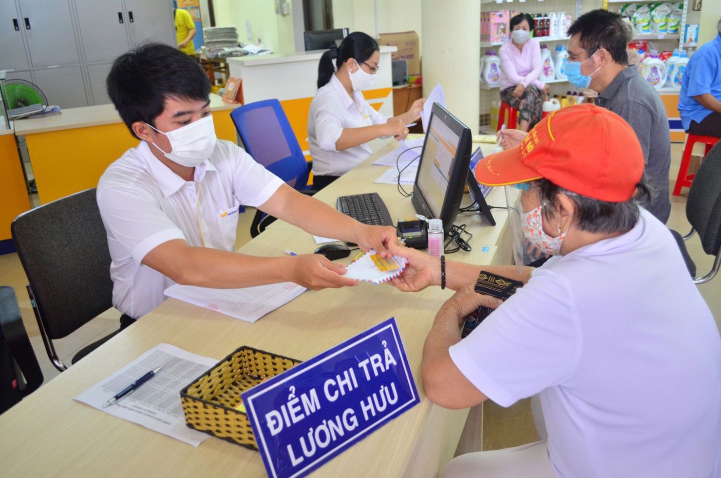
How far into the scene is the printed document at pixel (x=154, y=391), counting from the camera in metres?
1.32
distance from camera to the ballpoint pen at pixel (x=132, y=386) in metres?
1.32
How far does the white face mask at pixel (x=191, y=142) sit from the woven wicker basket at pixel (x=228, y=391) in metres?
0.63
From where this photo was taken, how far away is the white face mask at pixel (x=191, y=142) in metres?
1.72
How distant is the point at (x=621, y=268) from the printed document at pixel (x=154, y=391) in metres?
0.75
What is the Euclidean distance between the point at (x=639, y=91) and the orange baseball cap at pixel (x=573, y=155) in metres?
1.23
